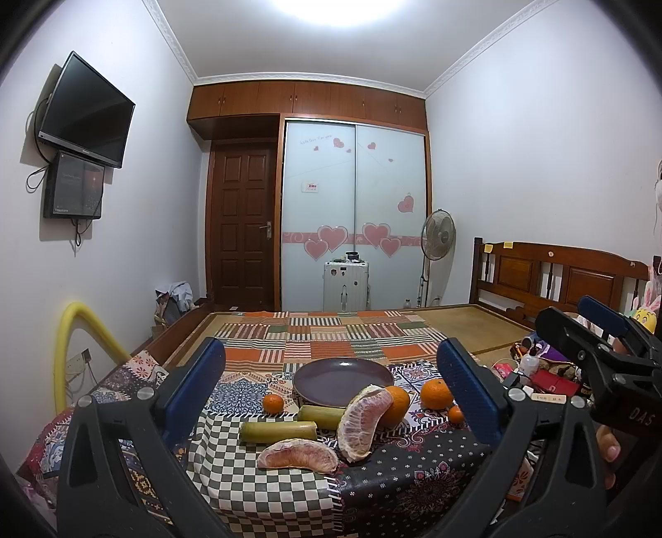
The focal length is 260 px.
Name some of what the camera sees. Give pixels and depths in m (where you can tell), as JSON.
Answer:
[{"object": "patchwork cover", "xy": [331, 331], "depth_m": 1.284}, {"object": "yellow hose", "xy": [63, 345]}, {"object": "large orange", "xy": [398, 404], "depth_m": 0.322}, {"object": "empty purple plate", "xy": [342, 381], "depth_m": 0.477}, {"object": "small cloth-covered table", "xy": [414, 468], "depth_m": 0.241}, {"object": "wooden headboard", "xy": [559, 282]}]

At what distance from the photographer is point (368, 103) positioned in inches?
88.97

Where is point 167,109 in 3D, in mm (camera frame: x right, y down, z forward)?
(-1432, -1367, 1549)

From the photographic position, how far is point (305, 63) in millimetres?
1894

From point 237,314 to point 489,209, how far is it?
1.91 meters

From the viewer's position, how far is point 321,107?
219.9 cm

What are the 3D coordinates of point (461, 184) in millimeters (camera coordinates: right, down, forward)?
(1135, -723, 1939)

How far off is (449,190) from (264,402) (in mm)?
2343

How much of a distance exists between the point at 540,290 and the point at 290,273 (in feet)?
6.78

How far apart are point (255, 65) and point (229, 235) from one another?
1.95m

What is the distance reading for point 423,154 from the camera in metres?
2.43

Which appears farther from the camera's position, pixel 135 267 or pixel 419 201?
pixel 419 201

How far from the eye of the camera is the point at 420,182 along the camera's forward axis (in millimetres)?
2456

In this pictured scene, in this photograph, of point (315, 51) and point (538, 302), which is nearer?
point (538, 302)

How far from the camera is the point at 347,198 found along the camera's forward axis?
7.821 feet

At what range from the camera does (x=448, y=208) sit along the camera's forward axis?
2.18m

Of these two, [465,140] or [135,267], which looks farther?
[465,140]

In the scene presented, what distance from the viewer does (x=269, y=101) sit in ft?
6.92
